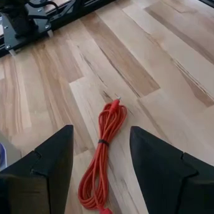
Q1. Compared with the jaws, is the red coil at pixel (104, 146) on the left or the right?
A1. right

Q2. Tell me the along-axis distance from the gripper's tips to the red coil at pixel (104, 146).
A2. 143 millimetres

